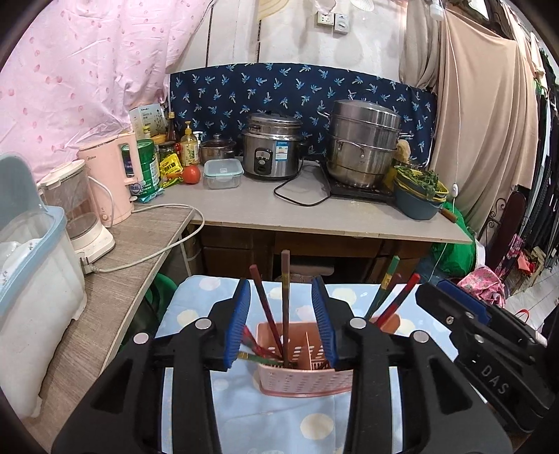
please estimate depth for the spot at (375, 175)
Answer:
Roughly 75.5 centimetres
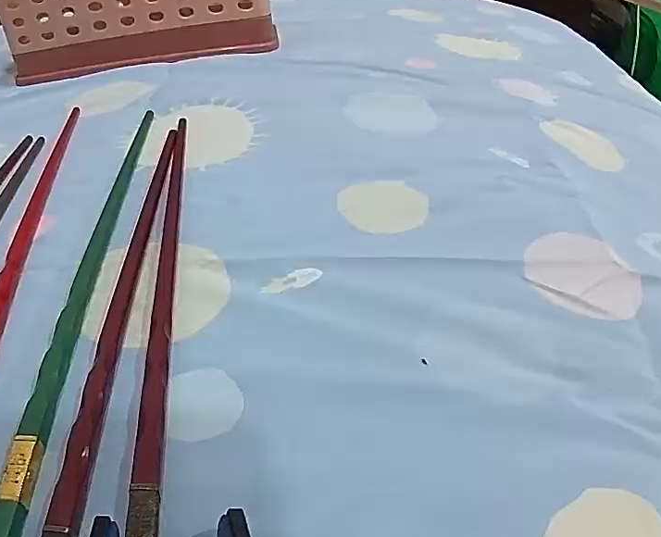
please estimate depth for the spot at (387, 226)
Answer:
Roughly 21.0 centimetres
